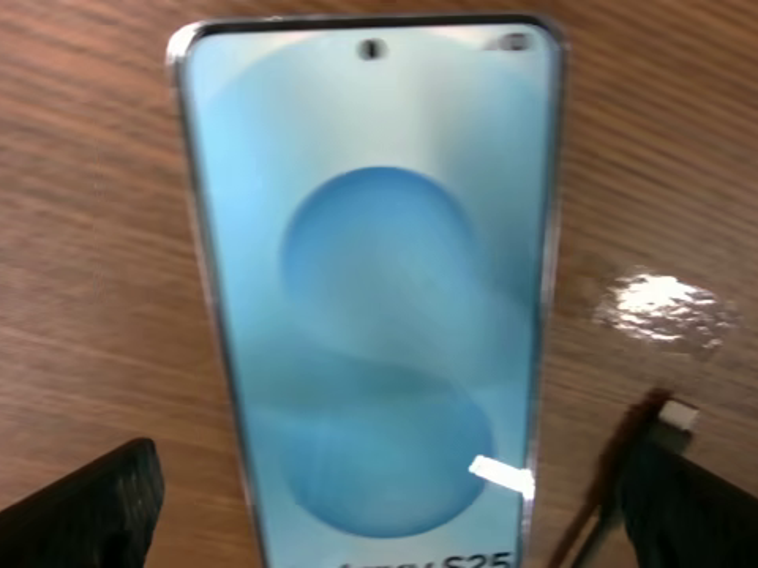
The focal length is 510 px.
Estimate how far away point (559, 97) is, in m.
0.11
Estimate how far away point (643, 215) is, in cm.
11.7
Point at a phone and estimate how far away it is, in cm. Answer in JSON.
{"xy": [370, 123], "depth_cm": 10.2}
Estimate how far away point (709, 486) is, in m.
0.07
